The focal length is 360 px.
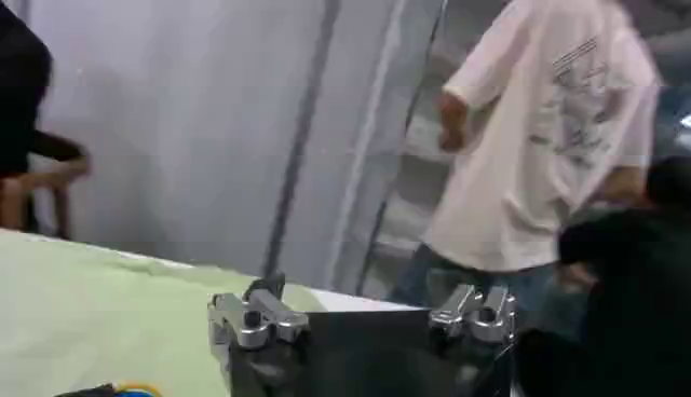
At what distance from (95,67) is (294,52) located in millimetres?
620

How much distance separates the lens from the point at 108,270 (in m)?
0.465

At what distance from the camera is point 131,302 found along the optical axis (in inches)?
16.52

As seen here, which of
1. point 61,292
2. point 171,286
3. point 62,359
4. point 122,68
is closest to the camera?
point 62,359

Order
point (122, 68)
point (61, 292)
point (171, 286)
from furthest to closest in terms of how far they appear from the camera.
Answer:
point (122, 68) > point (171, 286) > point (61, 292)

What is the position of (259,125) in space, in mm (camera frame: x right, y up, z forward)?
(-310, 274, 1226)

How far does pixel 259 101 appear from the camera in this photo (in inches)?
47.64

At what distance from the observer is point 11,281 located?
383 mm

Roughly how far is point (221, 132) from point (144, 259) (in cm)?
77.5

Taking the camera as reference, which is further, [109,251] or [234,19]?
[234,19]

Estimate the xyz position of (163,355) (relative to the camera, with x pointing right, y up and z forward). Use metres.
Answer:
(-0.189, -0.152, 0.359)

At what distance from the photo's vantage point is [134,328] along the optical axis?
0.381 metres

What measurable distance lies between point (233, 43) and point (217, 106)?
208mm

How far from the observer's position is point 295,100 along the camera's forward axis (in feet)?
4.024

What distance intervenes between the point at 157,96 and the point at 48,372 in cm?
105.6

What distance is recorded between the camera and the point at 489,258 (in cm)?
78.0

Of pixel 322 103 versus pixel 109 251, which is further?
pixel 322 103

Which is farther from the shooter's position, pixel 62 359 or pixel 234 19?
pixel 234 19

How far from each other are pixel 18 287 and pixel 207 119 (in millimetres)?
907

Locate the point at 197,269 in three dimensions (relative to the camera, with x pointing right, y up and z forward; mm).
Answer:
(-237, -99, 552)

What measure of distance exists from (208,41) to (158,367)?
1090 mm

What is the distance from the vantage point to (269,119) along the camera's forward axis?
1.227 m

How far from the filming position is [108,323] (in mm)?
374
